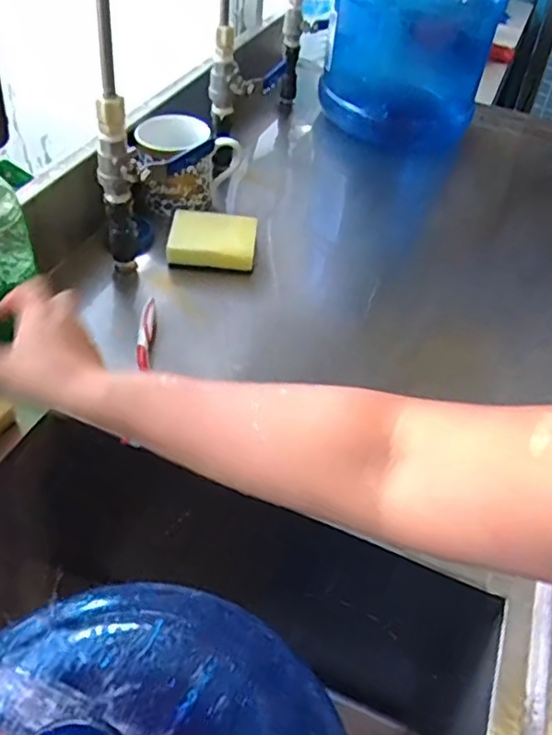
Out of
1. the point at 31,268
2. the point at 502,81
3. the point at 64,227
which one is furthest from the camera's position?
the point at 502,81

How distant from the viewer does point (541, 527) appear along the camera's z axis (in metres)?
0.274

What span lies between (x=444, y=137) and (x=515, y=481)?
83.3cm

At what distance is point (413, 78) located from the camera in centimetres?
106.4

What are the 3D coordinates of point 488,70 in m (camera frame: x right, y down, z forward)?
(0.474, -0.661, 1.323)

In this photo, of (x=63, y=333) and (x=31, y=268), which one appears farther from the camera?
(x=31, y=268)

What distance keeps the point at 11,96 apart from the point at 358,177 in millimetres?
474

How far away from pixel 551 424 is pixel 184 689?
0.231m

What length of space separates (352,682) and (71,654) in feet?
1.604

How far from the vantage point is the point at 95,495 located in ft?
2.387

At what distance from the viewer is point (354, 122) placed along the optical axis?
0.947m

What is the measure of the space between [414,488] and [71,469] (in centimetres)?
45.7

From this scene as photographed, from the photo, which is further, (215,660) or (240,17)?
(240,17)

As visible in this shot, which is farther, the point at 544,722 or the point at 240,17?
the point at 240,17

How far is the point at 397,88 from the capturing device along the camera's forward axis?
1049 millimetres

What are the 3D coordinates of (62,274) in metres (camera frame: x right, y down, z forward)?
(-0.249, -0.111, 0.746)

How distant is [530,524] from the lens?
0.914 ft

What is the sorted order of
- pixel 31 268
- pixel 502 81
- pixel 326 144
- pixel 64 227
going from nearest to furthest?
pixel 31 268 < pixel 64 227 < pixel 326 144 < pixel 502 81

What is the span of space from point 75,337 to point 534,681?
421 millimetres

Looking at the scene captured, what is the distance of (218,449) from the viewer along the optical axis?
413 mm

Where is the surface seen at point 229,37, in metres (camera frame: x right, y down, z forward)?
(-0.057, -0.401, 0.732)

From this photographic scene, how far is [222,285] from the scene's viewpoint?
0.733m

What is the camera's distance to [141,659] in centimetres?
35.8
